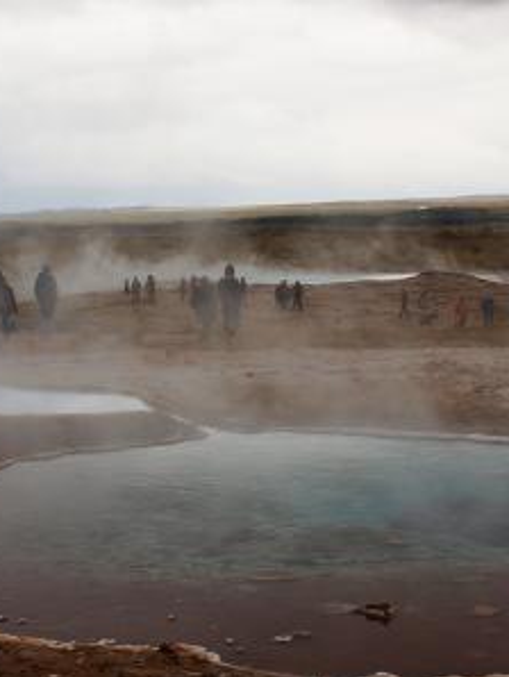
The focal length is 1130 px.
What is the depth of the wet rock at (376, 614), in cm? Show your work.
Edges: (354, 607), (394, 618)
Real span ≈ 28.3 cm
Span in the image = √((394 - 354)² + (618 - 607)²) = 41 px
Distance from the camera = focal length × real span / span in the image = 1130 × 28.3 / 41 = 780.0 cm
